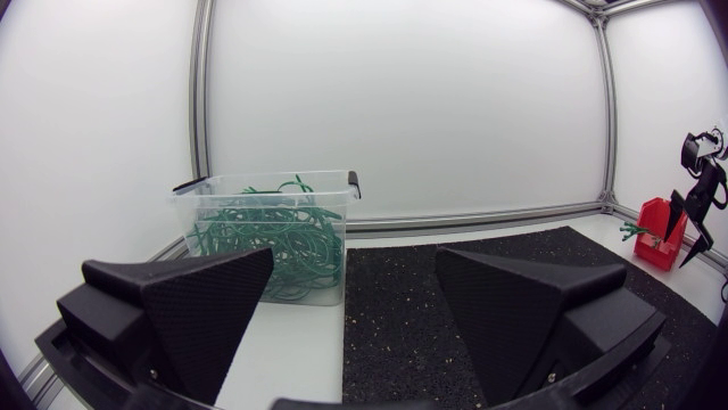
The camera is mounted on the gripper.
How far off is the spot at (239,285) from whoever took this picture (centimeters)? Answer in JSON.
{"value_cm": 7.7}
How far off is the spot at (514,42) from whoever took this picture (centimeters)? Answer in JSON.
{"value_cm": 54.5}
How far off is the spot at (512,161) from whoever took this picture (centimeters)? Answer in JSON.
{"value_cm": 61.8}
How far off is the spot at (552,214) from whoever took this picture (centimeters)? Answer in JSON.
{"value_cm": 61.1}
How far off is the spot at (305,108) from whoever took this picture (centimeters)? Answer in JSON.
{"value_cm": 58.5}
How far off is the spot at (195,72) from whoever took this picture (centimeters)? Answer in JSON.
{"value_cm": 51.3}
